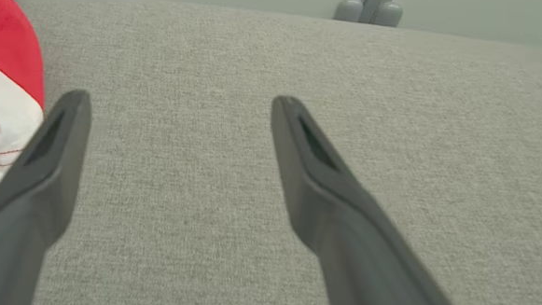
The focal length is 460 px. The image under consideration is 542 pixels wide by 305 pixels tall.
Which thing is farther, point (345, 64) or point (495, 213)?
point (345, 64)

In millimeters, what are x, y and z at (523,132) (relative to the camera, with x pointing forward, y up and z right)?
(336, 15, 160)

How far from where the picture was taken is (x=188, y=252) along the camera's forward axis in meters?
0.207

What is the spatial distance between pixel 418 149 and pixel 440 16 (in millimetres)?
538

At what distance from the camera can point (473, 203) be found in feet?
0.905

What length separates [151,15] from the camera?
0.335 metres

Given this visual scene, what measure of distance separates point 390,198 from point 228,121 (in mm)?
94

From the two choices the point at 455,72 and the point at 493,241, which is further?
the point at 455,72

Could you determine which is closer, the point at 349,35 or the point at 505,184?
the point at 505,184

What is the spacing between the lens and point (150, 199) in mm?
218

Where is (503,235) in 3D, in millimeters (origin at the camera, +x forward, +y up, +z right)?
(266, -40, 114)

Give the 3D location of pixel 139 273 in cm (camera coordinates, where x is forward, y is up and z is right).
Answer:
(19.5, -5.2, -5.6)

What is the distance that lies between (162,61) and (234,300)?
6.34 inches

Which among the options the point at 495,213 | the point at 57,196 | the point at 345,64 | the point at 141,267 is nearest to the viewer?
the point at 57,196

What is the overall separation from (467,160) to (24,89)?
0.253 metres

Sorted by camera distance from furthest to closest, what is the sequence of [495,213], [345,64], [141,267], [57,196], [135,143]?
[345,64]
[495,213]
[135,143]
[141,267]
[57,196]

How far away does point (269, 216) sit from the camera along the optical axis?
0.232m

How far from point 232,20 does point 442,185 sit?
0.192 m

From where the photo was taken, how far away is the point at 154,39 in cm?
30.8

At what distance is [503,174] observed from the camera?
0.299 meters

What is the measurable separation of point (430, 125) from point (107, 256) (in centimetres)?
21.5

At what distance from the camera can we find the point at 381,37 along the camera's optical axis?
1.332 feet

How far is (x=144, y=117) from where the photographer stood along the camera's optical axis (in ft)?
0.824
